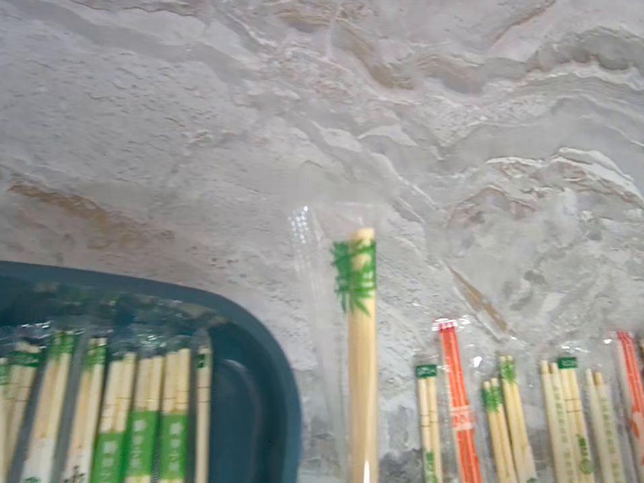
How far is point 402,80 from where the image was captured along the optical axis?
291 mm

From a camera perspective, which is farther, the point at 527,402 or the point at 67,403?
the point at 527,402

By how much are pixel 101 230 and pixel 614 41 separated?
0.36 m

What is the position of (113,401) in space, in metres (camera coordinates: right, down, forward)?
(-0.097, 0.071, 0.220)

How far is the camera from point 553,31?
31.6 cm

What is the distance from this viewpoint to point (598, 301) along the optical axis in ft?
0.87

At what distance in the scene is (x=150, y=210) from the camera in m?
0.25

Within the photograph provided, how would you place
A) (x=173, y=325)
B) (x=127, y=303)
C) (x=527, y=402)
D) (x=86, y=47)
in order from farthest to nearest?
1. (x=86, y=47)
2. (x=527, y=402)
3. (x=173, y=325)
4. (x=127, y=303)

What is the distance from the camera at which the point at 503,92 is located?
0.30m

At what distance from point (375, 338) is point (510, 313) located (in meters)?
0.19

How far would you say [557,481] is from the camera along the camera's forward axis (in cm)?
23.0

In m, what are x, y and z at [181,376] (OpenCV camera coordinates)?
(-0.066, 0.062, 0.223)

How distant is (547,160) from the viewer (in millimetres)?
287

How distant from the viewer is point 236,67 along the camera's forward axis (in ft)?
0.92

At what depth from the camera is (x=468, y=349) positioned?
24.4cm

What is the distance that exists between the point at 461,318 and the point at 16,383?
0.22 metres

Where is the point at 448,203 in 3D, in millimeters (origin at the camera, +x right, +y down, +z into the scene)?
(79, -21, 271)

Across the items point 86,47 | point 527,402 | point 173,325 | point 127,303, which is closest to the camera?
point 127,303

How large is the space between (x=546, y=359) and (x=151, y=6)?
0.30 meters

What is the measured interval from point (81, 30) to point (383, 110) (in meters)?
0.18

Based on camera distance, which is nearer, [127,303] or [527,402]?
[127,303]

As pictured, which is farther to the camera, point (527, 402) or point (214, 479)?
point (527, 402)

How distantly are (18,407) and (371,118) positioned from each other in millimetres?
231
